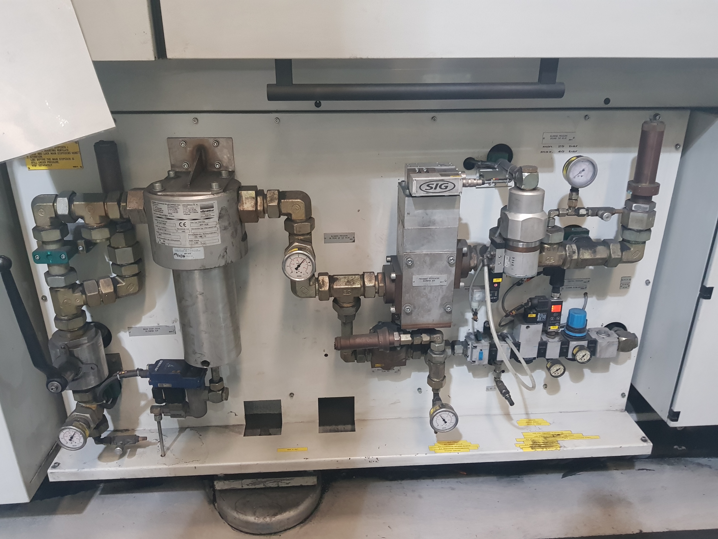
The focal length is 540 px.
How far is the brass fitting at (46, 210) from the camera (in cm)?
110.6
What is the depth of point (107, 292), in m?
1.227
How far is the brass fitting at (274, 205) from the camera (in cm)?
116.1
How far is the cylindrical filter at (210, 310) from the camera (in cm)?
123.9
